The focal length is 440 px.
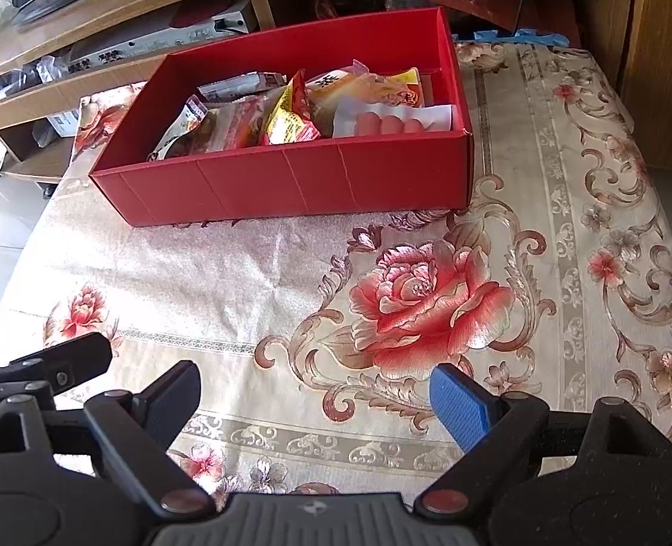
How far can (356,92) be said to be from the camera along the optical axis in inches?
12.88

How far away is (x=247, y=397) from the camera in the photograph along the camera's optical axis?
0.261 m

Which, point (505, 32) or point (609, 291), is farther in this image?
point (505, 32)

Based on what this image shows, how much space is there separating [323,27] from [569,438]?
0.395m

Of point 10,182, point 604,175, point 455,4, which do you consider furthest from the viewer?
point 10,182

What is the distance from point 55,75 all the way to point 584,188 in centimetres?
69.9

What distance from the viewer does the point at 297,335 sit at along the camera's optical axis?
0.911ft

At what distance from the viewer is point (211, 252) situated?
32.9cm

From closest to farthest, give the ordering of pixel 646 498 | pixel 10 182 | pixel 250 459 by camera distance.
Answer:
pixel 646 498
pixel 250 459
pixel 10 182

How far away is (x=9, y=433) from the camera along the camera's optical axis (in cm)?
6.2

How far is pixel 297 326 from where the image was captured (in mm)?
280

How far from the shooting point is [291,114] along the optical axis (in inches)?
11.57

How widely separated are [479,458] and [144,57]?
1.831 ft

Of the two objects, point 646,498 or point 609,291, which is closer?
point 646,498

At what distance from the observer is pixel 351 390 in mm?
252

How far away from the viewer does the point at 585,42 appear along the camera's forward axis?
46.9cm

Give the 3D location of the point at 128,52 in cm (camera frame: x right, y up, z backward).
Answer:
(-28.2, 30.3, -50.8)

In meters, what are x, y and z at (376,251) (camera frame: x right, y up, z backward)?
(0.027, 0.015, -0.298)

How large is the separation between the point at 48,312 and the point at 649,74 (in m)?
0.632

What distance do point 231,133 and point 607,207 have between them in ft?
0.930

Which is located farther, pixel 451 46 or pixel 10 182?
pixel 10 182

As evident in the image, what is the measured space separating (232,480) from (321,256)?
0.522 feet

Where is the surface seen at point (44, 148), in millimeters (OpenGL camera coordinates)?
(-634, 271, -792)
